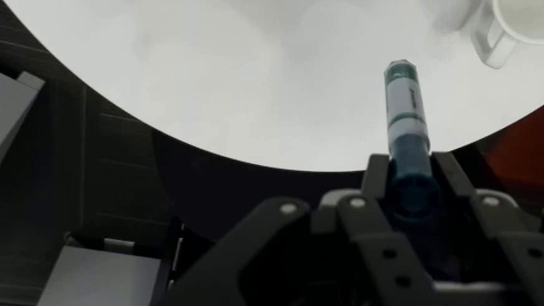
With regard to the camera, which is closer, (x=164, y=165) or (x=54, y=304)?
(x=164, y=165)

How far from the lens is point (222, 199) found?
925 millimetres

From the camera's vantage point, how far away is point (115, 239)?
1.740 meters

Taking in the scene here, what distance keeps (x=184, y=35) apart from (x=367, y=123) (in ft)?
0.660

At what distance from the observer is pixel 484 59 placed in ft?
1.119

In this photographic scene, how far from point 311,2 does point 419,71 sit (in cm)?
12.7

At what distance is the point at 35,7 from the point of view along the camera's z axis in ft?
1.325

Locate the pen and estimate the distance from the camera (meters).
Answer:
[408, 106], 0.184 meters

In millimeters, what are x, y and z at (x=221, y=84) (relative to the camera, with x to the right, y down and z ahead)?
(-48, -66, 447)

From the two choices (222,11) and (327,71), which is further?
(327,71)

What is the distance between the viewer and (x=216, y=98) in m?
0.457

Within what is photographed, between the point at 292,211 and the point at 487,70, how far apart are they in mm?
380

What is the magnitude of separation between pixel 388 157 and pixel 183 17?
0.972ft

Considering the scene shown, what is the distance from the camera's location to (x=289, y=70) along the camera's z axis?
433 mm

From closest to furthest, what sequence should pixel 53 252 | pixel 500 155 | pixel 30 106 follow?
pixel 30 106, pixel 500 155, pixel 53 252

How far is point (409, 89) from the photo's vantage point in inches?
7.88

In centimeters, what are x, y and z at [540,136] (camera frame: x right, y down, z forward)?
(90.5, -5.5, 145.4)

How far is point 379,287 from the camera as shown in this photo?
0.286ft
